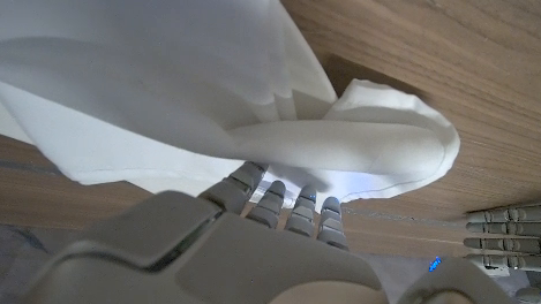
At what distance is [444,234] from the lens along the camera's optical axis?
0.460 metres

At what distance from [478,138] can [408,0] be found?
5.75 inches

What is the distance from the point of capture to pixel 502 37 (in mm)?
118

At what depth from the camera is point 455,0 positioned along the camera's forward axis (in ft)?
0.352

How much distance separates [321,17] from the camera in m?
0.124

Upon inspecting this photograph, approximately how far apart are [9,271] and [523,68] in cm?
66.1

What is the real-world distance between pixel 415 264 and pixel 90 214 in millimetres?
754

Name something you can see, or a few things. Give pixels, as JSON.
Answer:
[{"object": "cloth", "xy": [171, 58]}]

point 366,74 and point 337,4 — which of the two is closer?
point 337,4

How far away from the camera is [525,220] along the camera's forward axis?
11.41 inches

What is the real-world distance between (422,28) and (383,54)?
22 millimetres

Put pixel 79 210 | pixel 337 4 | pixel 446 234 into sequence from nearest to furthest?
pixel 337 4
pixel 79 210
pixel 446 234

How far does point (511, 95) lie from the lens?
147mm

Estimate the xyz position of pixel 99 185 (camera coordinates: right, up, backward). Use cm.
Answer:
(-18.8, -3.7, -32.5)

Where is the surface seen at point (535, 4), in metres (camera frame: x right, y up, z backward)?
(0.121, 0.063, -0.103)

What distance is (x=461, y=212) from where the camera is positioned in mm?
345

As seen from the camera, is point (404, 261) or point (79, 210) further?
point (404, 261)

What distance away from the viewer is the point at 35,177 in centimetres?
31.4
